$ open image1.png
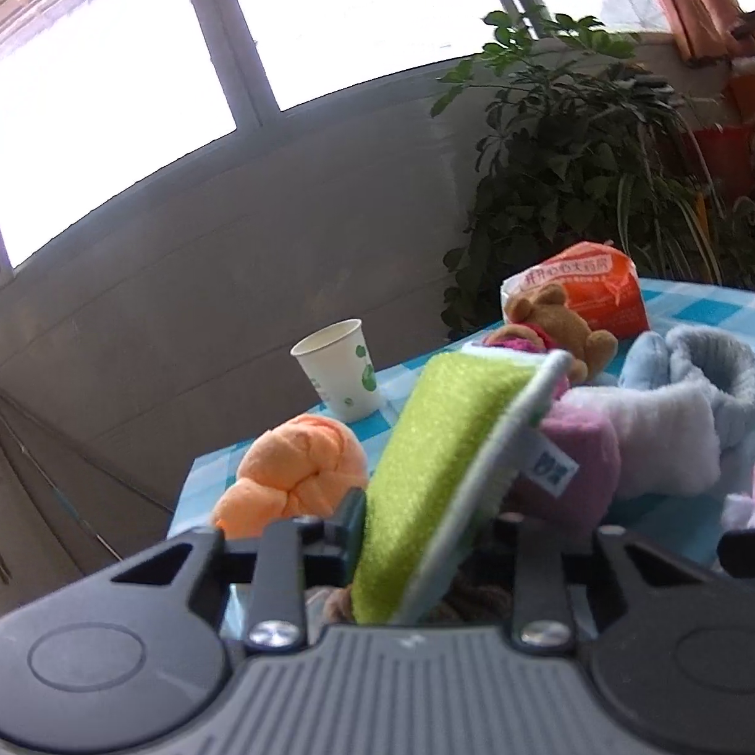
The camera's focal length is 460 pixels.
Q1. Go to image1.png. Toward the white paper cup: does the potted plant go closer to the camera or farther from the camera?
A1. Closer

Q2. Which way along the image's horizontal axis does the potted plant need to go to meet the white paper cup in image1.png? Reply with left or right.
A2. Left

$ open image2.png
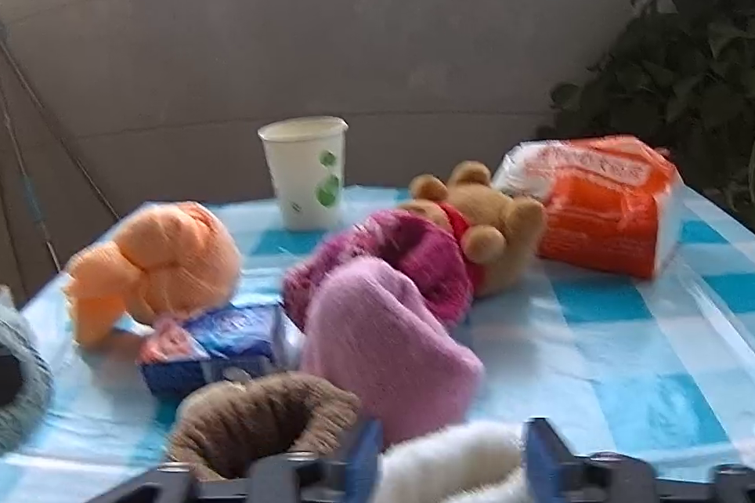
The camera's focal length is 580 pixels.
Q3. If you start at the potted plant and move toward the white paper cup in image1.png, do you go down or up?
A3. Down

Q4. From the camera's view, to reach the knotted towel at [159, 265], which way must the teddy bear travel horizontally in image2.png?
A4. Left

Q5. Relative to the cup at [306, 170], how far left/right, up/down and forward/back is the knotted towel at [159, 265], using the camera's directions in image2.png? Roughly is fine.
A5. Left: 0.05 meters, down: 0.08 meters, back: 0.13 meters

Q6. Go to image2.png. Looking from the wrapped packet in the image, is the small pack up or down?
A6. Down

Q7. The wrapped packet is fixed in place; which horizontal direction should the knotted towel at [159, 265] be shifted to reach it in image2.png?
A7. Right

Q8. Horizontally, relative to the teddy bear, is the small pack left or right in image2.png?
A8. Left

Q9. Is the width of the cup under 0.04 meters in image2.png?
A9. No

